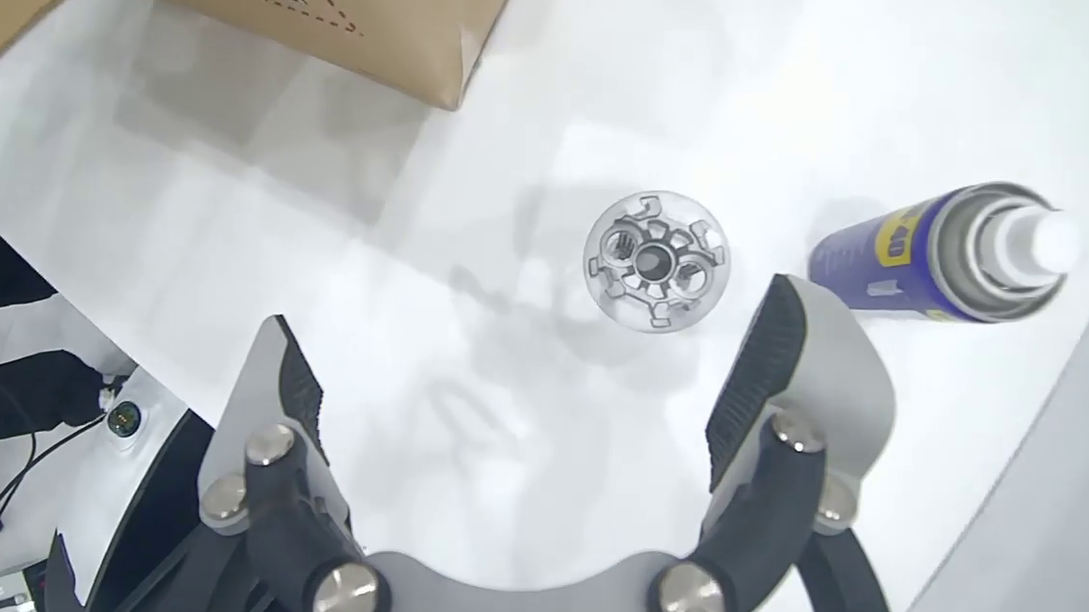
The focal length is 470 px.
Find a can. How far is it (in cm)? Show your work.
Position in the image: (917, 256)
Edges: (925, 200), (943, 320)
Apparent size = √((943 - 925)² + (320 - 200)²) = 121 px
True size ≈ 4.1 cm
Depth = focal length · true size / apparent size = 470 · 4.1 / 121 = 15.9 cm
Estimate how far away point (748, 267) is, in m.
0.238
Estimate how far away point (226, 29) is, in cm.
29.7
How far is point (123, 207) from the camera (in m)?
0.306
